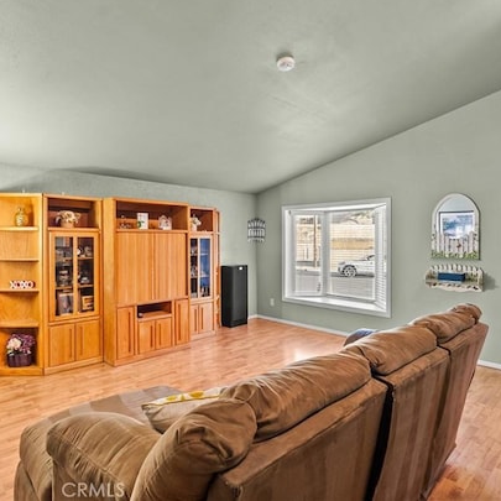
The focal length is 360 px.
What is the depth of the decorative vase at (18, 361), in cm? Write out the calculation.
Edge pixels: (6, 361), (32, 359)
Physical size ≈ 28.1 cm
Apparent size = sqrt((32 - 6)^2 + (361 - 359)^2) = 26 px
Distance from the camera = focal length * physical size / apparent size = 360 * 28.1 / 26 = 389.1 cm
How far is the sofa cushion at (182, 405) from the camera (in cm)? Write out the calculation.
Edge pixels: (156, 430), (224, 388)
Physical size ≈ 30.6 cm
Apparent size = sqrt((224 - 156)^2 + (430 - 388)^2) = 80 px
Distance from the camera = focal length * physical size / apparent size = 360 * 30.6 / 80 = 137.7 cm
